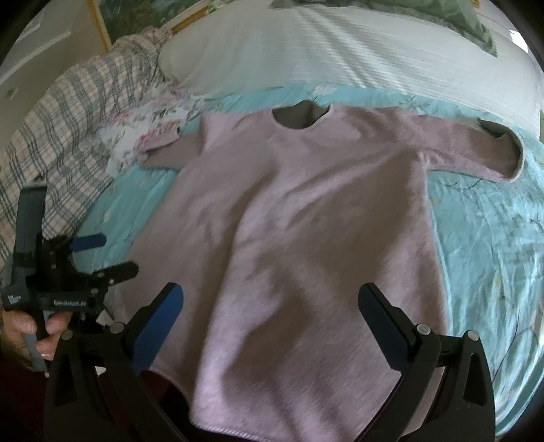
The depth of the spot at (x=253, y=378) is 13.2 cm.
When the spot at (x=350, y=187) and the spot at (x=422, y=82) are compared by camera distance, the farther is the spot at (x=422, y=82).
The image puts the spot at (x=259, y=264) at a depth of 21.2 cm.
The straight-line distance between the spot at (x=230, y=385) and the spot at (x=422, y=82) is 68.1 cm.
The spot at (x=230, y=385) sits 13.0 cm from the camera.
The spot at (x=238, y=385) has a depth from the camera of 12.9 cm.
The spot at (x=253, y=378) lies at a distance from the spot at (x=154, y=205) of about 35.1 cm.
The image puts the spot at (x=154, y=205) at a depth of 36.3 cm.
